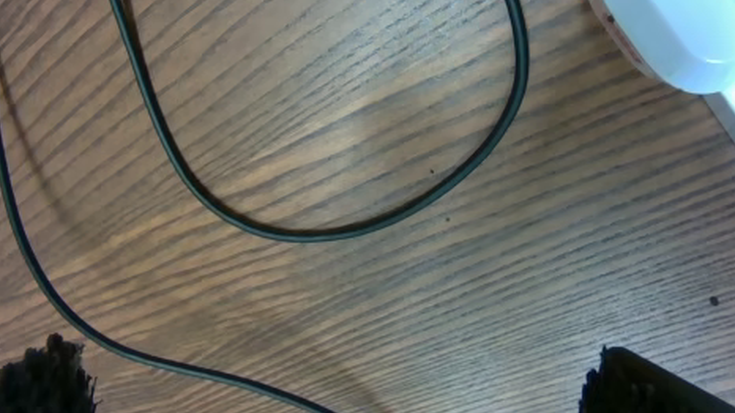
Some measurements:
Is point (614,260) more distant from the camera than 90 mm? Yes
Who's farther from the camera here, point (131,399) or point (172,0)? point (131,399)
i need the depth for point (485,213)
Report lengths in mm. Just the number. 206
Does point (384,46) sit beyond the 80 mm mark from the camera? Yes
Need depth of point (679,264) from the camera. Report lengths in mm. Just the number. 196
Give me the range from the camera to point (467,180). Report lengths in mm. Just the number. 204
Give the 3D distance separating point (679,264) and point (485,213). Report lengths in mm. Just the number. 73
